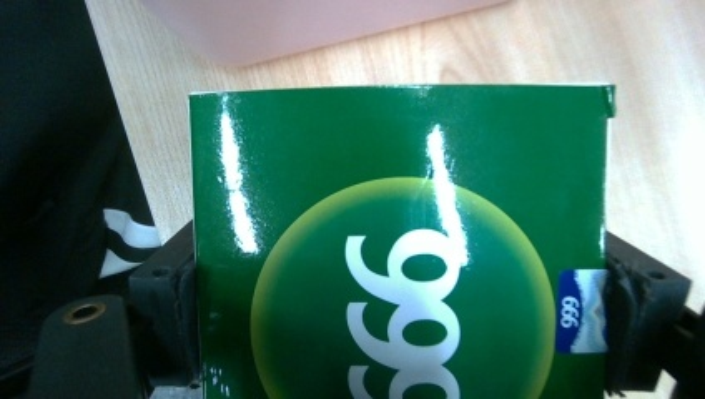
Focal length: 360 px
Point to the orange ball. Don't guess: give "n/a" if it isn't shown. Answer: n/a
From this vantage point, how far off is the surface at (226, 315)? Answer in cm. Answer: The surface at (226, 315) lies at roughly 7.1 centimetres from the camera.
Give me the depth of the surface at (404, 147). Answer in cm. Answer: From where the picture was taken, the surface at (404, 147) is about 6.7 centimetres away.
